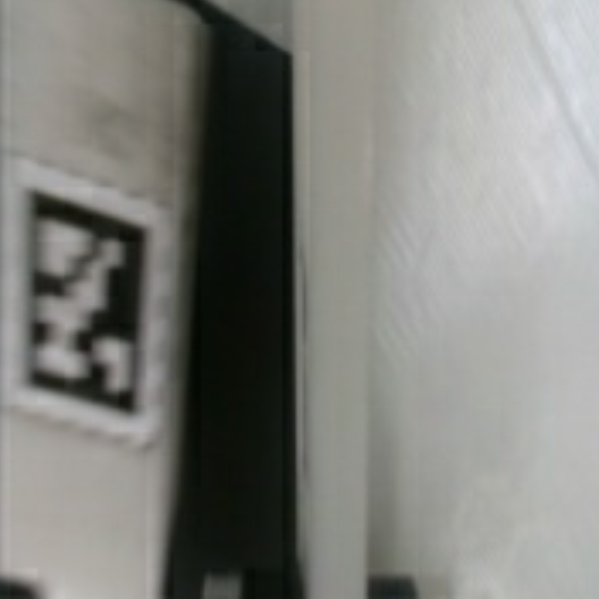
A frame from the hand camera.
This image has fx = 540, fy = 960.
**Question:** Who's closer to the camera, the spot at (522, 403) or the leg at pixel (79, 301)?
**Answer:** The leg at pixel (79, 301) is nearer.

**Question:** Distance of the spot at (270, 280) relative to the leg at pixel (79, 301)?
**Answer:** Just about 0.041 meters.

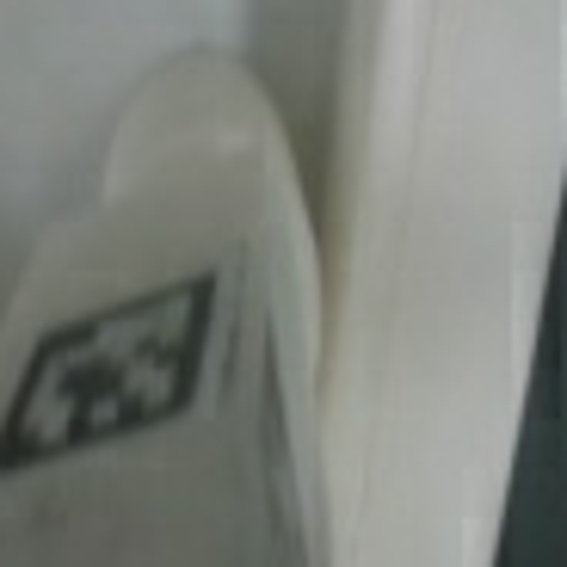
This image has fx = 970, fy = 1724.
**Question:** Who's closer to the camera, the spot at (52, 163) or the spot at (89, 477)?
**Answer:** The spot at (89, 477) is nearer.

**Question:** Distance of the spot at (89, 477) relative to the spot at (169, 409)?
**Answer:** Just about 0.009 meters.

